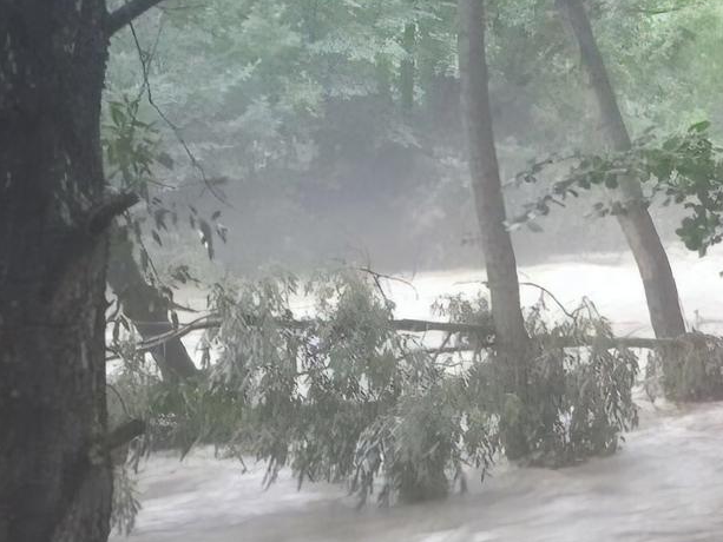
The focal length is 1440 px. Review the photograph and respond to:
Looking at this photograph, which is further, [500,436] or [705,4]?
[705,4]

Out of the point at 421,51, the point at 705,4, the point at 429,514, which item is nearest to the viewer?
the point at 429,514

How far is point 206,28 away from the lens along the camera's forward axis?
2105 centimetres

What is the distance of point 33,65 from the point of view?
3757 mm

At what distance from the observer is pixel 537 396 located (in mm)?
11700

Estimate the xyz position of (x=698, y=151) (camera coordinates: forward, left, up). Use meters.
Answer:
(7.18, -1.66, 0.59)

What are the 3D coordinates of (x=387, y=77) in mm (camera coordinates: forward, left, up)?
(29593, -528, 3908)

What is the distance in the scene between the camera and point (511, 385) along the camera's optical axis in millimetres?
11630

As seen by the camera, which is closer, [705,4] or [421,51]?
[705,4]

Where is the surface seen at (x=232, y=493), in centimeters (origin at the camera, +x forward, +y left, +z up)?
(1217, 109, -189)

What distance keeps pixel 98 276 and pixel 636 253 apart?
1154cm

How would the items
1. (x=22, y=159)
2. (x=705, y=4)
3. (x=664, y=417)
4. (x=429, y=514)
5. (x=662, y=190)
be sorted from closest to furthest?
1. (x=22, y=159)
2. (x=662, y=190)
3. (x=429, y=514)
4. (x=664, y=417)
5. (x=705, y=4)

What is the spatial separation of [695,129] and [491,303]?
5472 millimetres

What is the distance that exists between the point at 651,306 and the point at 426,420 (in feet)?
16.7

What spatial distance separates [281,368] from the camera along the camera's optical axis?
10.4 m

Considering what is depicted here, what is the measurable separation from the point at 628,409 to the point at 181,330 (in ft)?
12.5

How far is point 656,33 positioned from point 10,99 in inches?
699

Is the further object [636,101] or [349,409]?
[636,101]

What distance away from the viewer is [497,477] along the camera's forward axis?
1158cm

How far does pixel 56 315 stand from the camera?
148 inches

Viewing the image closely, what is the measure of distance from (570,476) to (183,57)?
667 inches

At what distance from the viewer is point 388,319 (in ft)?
36.2

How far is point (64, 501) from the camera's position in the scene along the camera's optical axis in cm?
378
